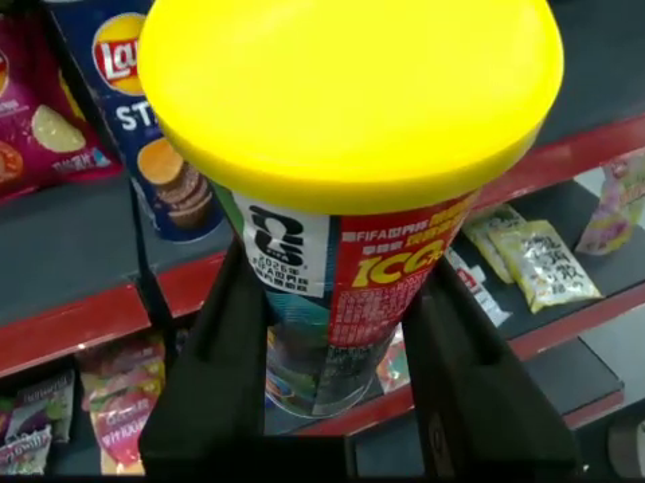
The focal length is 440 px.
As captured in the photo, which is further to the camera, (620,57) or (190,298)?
(620,57)

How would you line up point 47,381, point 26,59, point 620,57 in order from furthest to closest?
point 47,381 > point 620,57 > point 26,59

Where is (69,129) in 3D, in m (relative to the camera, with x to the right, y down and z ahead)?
(-0.257, -0.114, 0.428)

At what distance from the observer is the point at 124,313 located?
1.100 ft

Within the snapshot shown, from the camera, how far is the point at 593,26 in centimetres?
61.8

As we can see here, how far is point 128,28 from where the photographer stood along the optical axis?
249 mm

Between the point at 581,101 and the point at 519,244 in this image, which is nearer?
the point at 581,101

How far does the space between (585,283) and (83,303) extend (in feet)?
2.621

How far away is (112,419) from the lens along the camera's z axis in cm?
63.3

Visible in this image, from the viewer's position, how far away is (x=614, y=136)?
42.7cm

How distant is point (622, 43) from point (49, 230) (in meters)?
0.695

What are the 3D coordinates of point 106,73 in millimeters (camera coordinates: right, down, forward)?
(-131, -102, 257)

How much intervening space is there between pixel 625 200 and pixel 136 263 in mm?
813

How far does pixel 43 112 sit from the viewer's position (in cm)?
41.1

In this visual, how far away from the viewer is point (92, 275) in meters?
0.340

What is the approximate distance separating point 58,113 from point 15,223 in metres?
0.121

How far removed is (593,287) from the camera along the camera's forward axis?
0.791 metres
